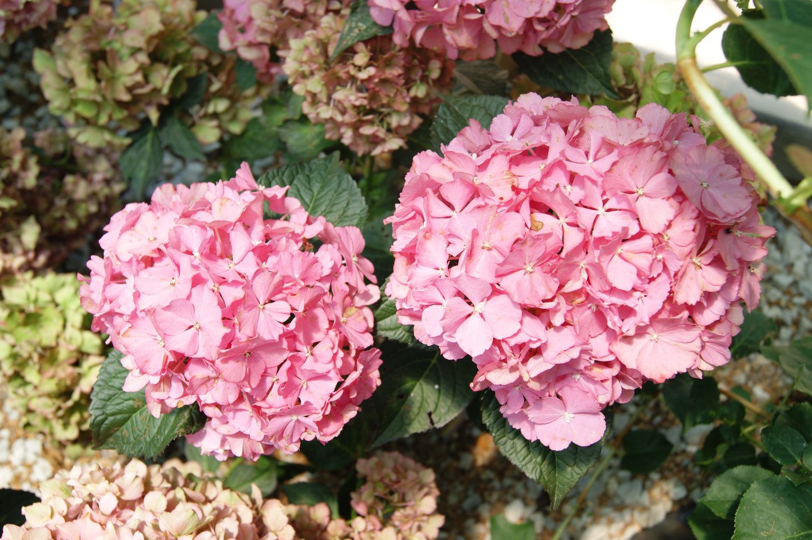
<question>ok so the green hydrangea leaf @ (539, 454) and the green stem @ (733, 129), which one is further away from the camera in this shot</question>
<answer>The green hydrangea leaf, by depth.</answer>
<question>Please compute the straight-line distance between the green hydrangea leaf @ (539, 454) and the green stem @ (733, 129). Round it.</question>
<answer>That's roughly 18 cm.</answer>
